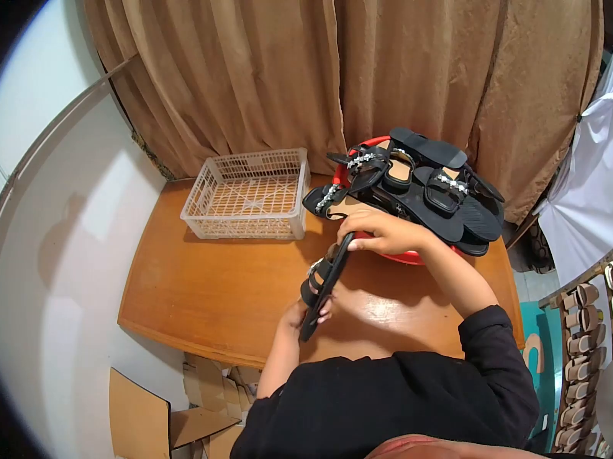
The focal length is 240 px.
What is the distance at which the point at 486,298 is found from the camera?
28.4 centimetres

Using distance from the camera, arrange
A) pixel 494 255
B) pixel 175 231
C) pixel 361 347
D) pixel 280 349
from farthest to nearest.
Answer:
pixel 175 231 > pixel 494 255 > pixel 361 347 > pixel 280 349

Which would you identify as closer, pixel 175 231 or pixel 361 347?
pixel 361 347

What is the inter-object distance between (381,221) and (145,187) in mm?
1150

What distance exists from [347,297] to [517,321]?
58.4 centimetres

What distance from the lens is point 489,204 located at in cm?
47.3

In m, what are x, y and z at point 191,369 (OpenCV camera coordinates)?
(-0.737, 0.856, 1.139)

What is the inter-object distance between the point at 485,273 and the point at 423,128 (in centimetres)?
56.0

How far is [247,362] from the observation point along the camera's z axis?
60.8 centimetres

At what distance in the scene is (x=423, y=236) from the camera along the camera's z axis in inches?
12.56

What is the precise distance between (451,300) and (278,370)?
34.6cm

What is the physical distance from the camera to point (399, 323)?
594mm

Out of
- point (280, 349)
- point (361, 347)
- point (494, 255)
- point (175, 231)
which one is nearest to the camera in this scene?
point (280, 349)

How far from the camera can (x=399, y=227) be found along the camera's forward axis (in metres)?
0.326

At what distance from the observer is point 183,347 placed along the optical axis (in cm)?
65.0

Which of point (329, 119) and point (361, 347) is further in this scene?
point (329, 119)

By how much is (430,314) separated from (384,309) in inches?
5.54

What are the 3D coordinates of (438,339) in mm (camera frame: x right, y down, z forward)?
(361, 313, 534)

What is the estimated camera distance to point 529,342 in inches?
20.49

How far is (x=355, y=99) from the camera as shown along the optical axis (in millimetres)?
636

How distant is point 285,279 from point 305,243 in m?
0.146

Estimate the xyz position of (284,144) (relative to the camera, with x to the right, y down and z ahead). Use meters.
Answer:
(-0.086, -0.315, 0.839)

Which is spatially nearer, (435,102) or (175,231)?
(435,102)
